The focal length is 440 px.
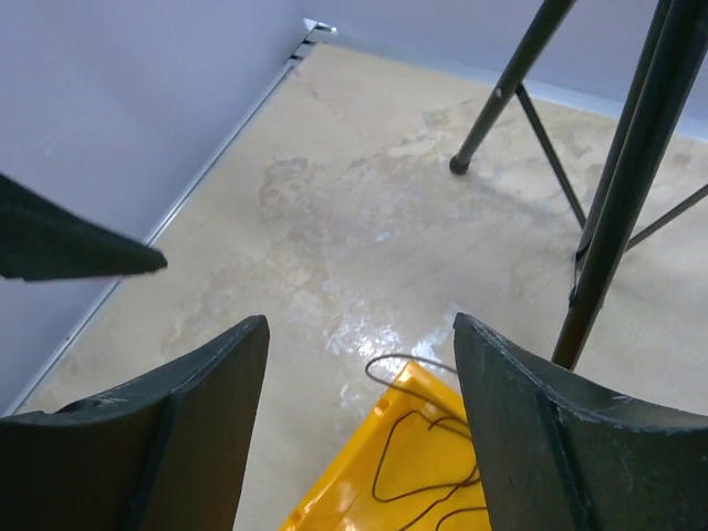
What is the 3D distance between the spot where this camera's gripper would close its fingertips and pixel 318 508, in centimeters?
18.6

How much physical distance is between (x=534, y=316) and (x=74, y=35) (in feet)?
1.646

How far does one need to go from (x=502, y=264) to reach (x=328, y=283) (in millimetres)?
163

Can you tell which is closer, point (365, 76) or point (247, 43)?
point (365, 76)

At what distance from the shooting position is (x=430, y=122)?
468mm

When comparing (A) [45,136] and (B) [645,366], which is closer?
(B) [645,366]

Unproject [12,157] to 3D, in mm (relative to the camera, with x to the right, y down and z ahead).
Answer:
(-342, -112, 420)

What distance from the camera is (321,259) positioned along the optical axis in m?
0.437

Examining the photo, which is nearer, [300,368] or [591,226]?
[591,226]

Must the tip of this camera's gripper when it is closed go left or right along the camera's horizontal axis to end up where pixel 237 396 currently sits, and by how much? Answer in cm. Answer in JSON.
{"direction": "left", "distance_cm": 3.1}

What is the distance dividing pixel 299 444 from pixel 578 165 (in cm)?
35.3

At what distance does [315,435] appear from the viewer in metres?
0.368

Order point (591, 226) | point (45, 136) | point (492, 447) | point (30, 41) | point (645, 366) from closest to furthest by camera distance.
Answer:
1. point (492, 447)
2. point (591, 226)
3. point (645, 366)
4. point (30, 41)
5. point (45, 136)

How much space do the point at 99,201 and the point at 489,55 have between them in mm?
474

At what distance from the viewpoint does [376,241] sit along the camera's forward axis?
1.402ft

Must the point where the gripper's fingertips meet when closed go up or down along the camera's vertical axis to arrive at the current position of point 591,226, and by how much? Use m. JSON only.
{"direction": "up", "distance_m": 0.049}

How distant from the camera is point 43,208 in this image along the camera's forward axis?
0.179 meters

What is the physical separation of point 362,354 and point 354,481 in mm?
111

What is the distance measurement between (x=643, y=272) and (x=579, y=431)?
0.343 m

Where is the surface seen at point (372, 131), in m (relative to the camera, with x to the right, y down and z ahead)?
(0.011, -0.158, 0.486)

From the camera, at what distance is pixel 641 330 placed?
12.97 inches

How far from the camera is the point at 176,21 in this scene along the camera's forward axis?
0.486m

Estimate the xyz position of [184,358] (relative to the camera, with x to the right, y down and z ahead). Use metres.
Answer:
(-0.042, 0.020, 0.102)

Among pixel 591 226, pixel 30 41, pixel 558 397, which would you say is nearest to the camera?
pixel 558 397

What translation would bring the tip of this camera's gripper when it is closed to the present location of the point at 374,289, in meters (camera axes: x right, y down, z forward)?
(0.012, -0.002, 0.258)

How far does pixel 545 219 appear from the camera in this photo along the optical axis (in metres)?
0.387

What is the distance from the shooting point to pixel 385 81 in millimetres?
513
